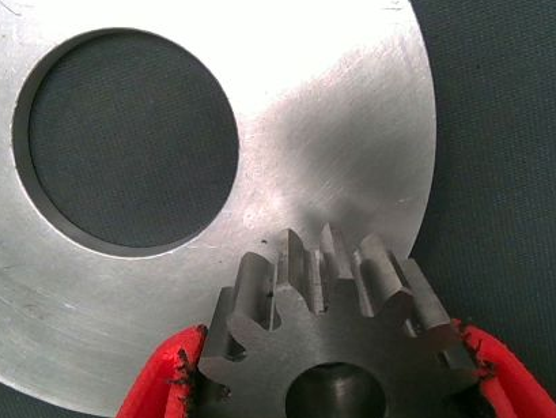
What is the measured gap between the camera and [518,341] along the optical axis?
13.1cm

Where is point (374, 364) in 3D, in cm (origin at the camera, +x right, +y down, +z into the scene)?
(1.4, 2.2, 7.4)

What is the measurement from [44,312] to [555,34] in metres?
0.133

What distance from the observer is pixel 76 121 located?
0.121 m

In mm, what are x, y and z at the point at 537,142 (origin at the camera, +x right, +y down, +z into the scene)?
(60, -15, 120)

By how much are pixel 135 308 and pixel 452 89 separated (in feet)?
0.291

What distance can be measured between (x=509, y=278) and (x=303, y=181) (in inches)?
2.24

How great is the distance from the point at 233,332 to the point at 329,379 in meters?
0.021

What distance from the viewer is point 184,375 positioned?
0.075 m

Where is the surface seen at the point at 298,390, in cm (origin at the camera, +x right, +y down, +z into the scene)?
(0.3, 2.9, 8.2)

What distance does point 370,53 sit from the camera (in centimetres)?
11.1

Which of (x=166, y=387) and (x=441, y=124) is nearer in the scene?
(x=166, y=387)

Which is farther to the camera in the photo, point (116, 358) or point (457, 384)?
point (116, 358)

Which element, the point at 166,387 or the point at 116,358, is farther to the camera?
the point at 116,358

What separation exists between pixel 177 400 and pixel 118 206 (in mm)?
64

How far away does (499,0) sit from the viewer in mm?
114

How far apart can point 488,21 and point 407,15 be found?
0.066 ft

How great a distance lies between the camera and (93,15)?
0.363ft

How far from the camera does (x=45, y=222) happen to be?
0.394 ft

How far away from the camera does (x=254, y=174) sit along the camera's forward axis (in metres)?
0.117

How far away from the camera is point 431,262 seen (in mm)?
127
